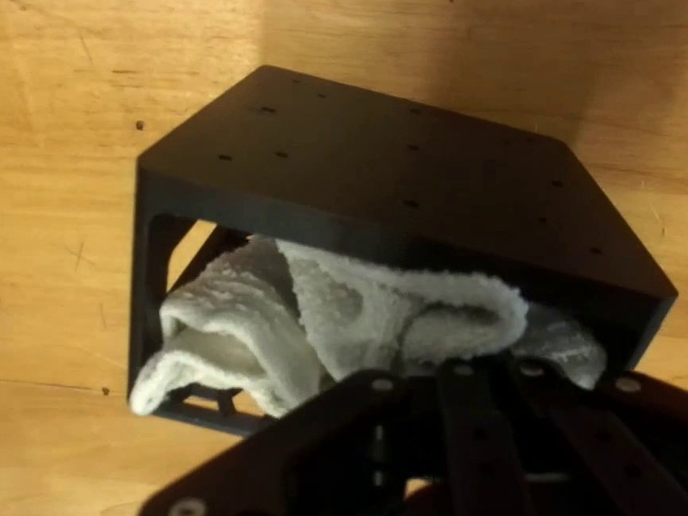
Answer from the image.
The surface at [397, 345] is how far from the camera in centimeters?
15.0
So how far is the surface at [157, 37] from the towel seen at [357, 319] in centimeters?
17.2
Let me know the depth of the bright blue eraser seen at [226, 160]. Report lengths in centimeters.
not in this picture
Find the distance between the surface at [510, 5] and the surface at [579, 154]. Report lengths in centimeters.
7.1
